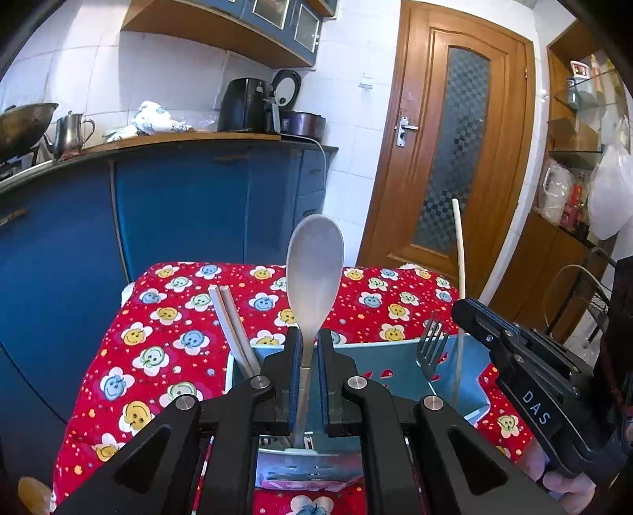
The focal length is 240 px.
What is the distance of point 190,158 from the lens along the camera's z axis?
19.99 inches

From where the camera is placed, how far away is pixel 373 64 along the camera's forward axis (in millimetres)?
999

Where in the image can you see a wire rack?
(597, 304)

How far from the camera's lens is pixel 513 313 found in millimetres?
947

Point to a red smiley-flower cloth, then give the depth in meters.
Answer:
(166, 337), 0.235 meters

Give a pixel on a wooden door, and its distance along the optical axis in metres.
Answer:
(454, 150), 1.043 metres

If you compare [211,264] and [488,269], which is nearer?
[211,264]

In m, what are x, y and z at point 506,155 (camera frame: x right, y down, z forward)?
(1.079, -0.636, 0.907)

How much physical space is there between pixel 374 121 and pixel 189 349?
1.41m

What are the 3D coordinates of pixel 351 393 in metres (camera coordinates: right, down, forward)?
(0.013, 0.039, 0.071)

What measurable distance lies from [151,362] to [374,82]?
5.057 feet

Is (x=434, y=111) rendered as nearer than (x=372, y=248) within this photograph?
Yes

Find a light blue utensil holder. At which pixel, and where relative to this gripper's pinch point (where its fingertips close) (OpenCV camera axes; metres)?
[379,358], offset (0.044, 0.021, 0.015)

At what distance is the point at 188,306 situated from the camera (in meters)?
0.29

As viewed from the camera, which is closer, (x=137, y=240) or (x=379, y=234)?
(x=137, y=240)

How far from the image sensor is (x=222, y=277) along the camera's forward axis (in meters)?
0.36

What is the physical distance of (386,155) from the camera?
47.82 inches

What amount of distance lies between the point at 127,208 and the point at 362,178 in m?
1.24

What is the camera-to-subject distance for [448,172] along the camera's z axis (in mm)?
1111

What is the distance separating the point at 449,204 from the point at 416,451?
1421mm

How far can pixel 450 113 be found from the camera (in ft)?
3.14

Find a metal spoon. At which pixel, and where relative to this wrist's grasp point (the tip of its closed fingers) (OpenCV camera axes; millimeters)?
(314,269), offset (2, -35, -14)

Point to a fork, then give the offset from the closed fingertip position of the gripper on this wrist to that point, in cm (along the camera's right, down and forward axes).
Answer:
[432, 344], offset (8.0, 1.3, 1.1)
